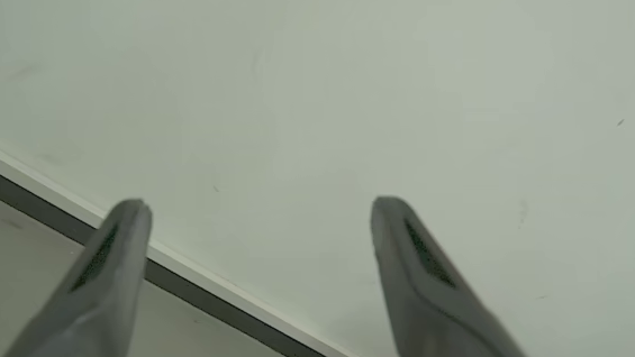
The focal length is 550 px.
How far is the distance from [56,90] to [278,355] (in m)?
0.550

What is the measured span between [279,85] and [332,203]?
0.625 ft

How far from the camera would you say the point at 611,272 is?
878 millimetres

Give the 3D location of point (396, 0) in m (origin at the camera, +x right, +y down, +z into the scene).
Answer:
(0.085, -0.197, 0.614)

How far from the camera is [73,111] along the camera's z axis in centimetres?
64.2

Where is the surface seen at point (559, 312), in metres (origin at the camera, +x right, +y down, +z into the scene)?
(0.381, 0.214, 0.919)

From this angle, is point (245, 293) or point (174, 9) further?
point (245, 293)

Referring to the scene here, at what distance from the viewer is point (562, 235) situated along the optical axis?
32.53 inches

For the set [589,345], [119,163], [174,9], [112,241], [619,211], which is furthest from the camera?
[589,345]

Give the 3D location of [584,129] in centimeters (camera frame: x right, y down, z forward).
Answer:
(33.5, -6.2, 73.0)

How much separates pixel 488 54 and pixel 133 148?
447 mm

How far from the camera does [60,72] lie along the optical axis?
61.3 centimetres

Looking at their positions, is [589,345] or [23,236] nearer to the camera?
[23,236]

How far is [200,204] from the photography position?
74.0 cm

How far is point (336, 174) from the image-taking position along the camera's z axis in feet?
2.406

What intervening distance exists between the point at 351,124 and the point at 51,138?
1.248 ft

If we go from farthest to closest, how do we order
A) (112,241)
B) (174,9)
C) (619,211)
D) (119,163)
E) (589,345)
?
(589,345) > (619,211) > (119,163) > (174,9) > (112,241)

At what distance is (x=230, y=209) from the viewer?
74.9cm

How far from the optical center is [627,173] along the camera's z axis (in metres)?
0.774

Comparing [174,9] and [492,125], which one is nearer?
[174,9]

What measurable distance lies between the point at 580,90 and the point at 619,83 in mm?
47

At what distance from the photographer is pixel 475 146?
73.0 cm

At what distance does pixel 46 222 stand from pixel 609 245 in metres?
0.811
